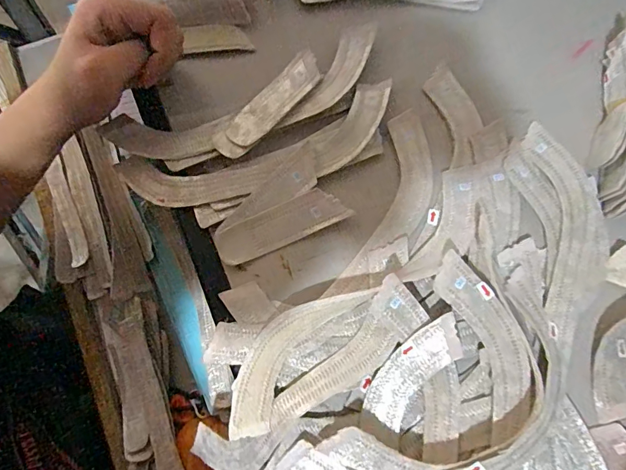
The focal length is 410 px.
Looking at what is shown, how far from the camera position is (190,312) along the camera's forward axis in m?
0.370

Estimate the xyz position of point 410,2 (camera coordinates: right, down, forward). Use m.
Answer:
(0.081, -0.195, 0.356)

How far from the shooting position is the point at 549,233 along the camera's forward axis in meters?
0.301

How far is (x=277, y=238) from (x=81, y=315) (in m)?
0.233

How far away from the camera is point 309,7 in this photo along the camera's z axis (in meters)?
0.346

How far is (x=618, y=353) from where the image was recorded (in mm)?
286

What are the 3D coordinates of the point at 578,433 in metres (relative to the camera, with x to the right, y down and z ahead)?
(0.159, 0.120, 0.264)

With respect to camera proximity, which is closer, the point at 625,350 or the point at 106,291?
the point at 625,350

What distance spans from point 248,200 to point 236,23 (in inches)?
6.16

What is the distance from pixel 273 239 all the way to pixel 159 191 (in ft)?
0.308

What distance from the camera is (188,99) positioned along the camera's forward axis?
323 mm

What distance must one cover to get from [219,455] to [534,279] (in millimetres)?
250

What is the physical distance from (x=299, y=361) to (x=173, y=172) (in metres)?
0.162

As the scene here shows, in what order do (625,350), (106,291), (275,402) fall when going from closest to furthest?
(275,402)
(625,350)
(106,291)

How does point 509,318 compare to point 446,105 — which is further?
point 446,105

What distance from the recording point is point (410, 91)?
33.0 cm

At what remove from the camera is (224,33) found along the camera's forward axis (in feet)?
1.105

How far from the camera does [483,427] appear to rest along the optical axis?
265mm

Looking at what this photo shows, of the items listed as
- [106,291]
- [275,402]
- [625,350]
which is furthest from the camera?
[106,291]

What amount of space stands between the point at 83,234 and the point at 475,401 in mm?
375

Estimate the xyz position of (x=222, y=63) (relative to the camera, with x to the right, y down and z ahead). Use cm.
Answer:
(-7.5, -14.0, 33.4)

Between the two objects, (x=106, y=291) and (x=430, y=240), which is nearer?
(x=430, y=240)

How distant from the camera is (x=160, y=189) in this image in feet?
0.995
